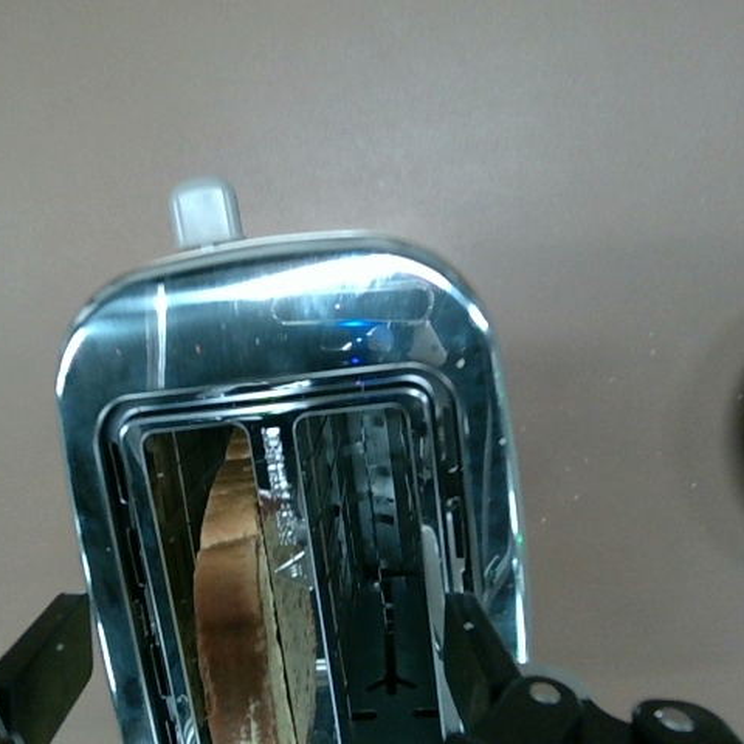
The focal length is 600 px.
vertical error from the gripper axis to the bread located at 256,704, wrist view (centimeters; use signs: + is up) = -2.6
the toaster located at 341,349 distance along gripper axis (centimeters) = 2.8
the toaster up/down offset (gripper frame) (centimeters; positive means up) = 6.9
sideways move to the toaster (centimeters; use signs: + is right) = 2.1
